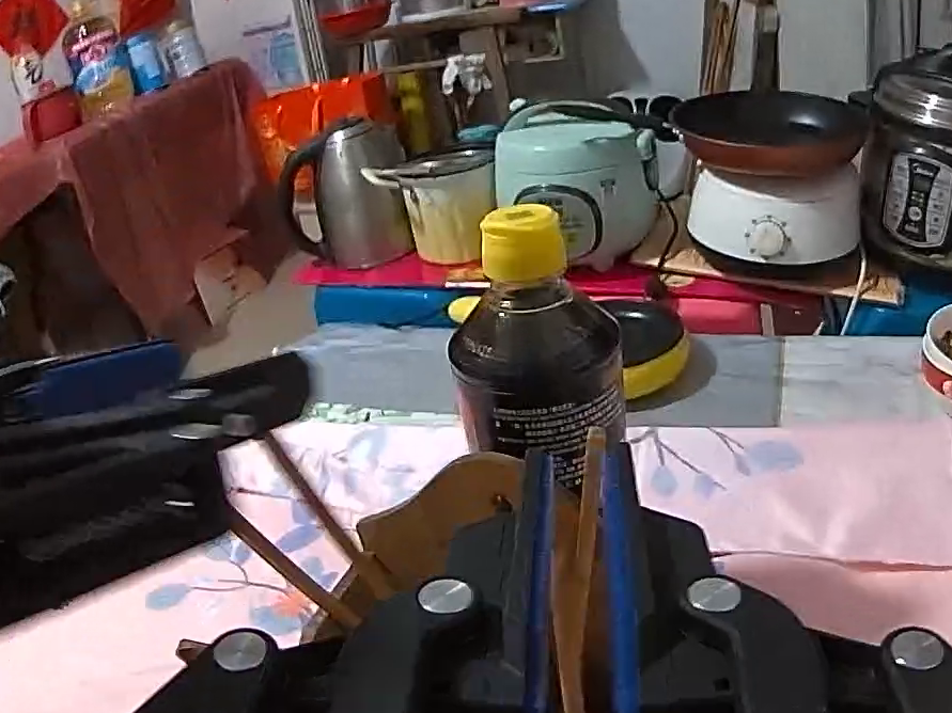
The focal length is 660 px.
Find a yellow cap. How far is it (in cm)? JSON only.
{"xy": [521, 237], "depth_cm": 25.8}
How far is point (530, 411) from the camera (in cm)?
26.0
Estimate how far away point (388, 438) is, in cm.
55.8
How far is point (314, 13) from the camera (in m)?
2.122
